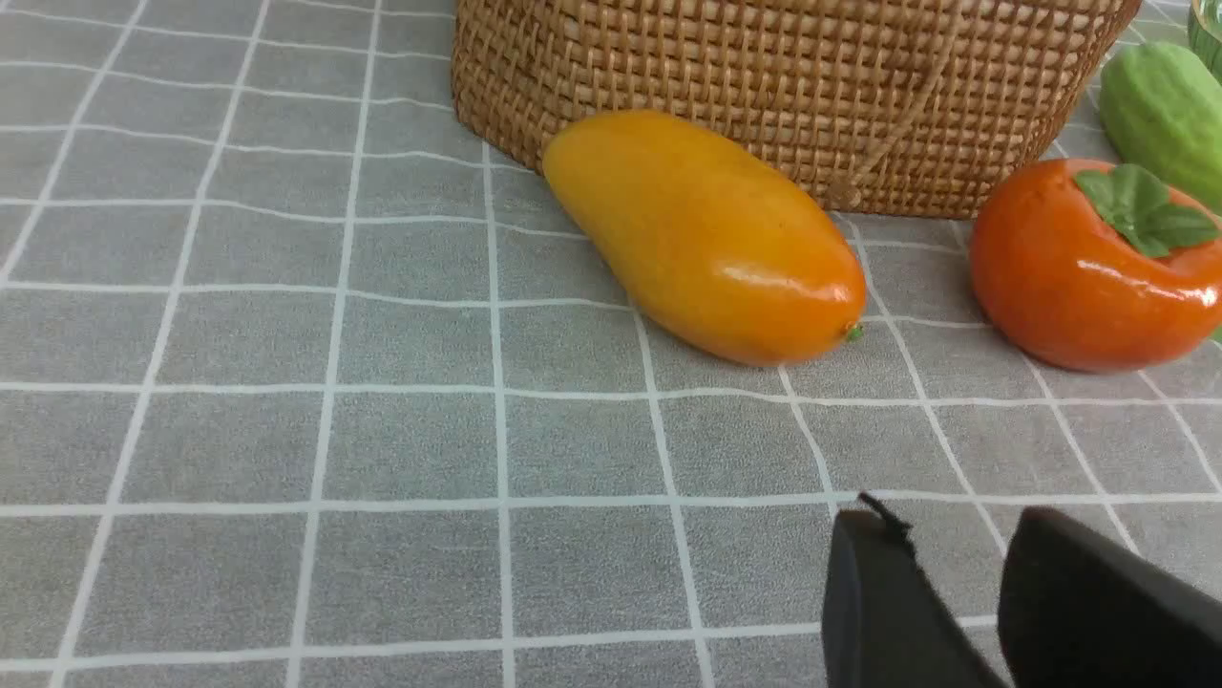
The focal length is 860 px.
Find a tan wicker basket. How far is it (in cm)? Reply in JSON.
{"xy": [764, 87], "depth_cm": 31.1}
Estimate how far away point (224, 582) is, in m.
0.214
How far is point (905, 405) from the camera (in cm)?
31.3
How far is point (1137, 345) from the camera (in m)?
0.297
